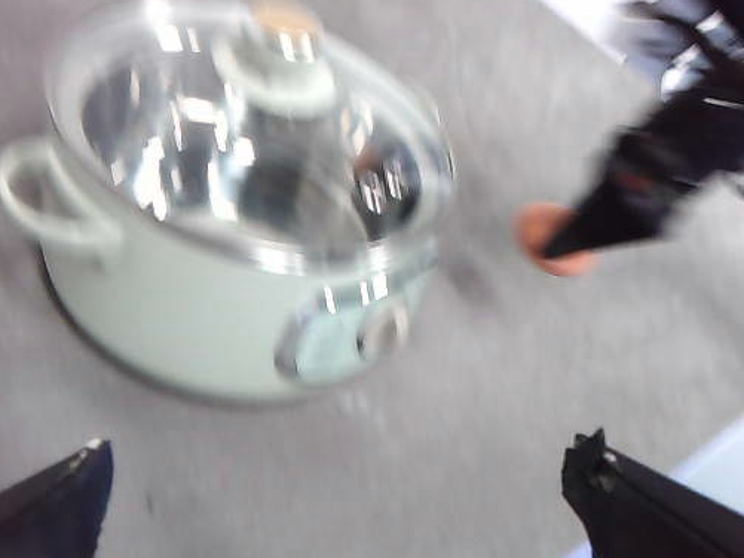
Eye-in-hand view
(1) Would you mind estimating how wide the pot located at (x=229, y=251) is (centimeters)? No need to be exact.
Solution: 22 centimeters
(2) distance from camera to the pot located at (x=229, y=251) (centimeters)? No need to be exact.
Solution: 32 centimeters
